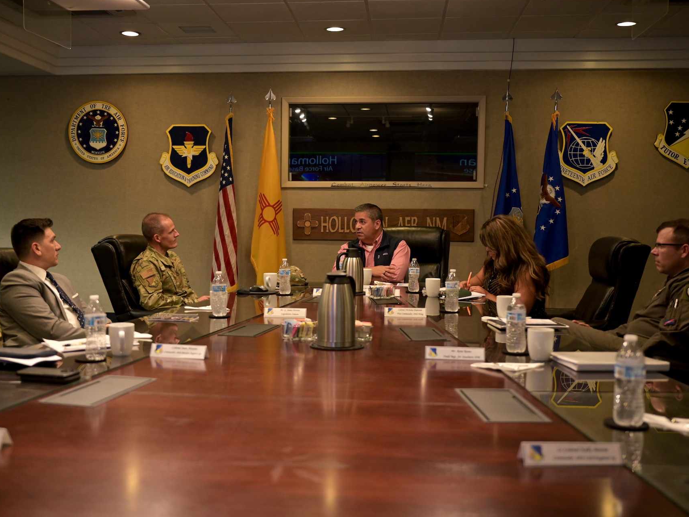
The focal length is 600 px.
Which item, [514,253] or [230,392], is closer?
[230,392]

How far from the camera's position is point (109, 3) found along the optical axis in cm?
383

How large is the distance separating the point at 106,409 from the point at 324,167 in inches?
194

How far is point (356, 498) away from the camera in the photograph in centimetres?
86

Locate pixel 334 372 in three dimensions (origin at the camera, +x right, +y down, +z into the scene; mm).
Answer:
(-27, 304, 1603)

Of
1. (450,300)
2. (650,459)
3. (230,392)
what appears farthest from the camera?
(450,300)

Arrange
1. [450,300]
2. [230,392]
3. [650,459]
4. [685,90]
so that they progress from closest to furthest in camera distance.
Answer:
1. [650,459]
2. [230,392]
3. [450,300]
4. [685,90]

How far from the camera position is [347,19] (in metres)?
5.13

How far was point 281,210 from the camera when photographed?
5.91 m

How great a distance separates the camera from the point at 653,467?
3.23 feet

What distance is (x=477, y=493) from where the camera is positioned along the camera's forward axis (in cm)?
89

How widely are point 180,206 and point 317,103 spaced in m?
1.73

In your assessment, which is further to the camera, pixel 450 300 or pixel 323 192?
pixel 323 192

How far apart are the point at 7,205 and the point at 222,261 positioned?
7.91 feet

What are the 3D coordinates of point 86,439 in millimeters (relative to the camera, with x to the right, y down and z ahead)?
(-468, 328, 1071)

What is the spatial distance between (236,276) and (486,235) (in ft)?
10.4

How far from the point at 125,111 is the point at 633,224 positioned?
16.7ft

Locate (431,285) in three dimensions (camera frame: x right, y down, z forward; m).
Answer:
(0.50, 0.15, 3.46)

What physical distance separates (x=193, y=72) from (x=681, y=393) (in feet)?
18.0

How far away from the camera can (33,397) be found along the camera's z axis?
1.32 metres

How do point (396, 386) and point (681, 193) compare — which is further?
point (681, 193)

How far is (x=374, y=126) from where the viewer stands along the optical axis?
6010 millimetres

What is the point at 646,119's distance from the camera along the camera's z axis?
18.9 feet
